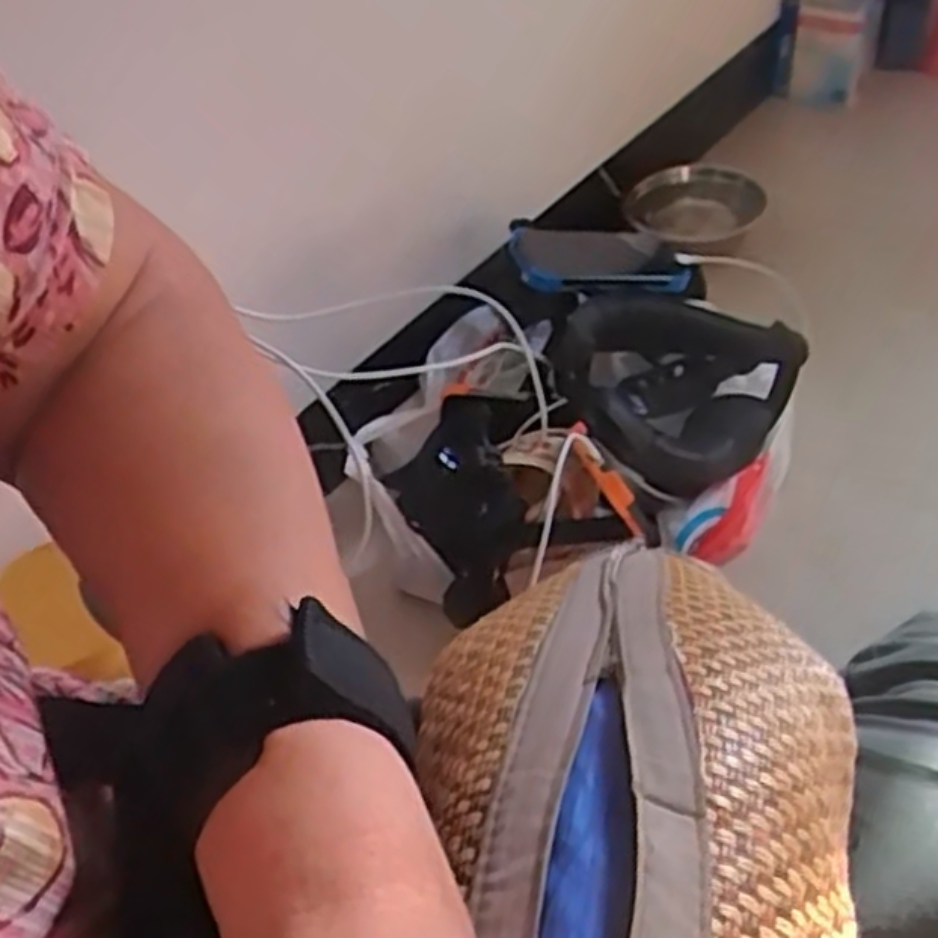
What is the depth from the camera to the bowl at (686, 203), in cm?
120.0
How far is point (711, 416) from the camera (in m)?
0.76
